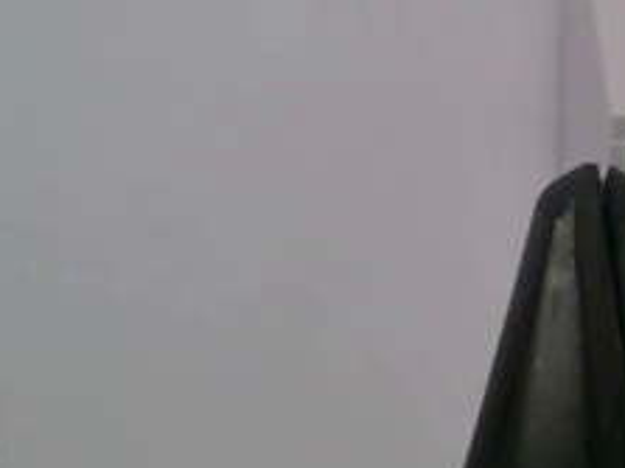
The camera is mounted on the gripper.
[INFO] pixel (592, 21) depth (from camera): 310 mm
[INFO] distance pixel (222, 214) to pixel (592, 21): 363 mm
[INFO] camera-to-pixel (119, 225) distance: 654 mm
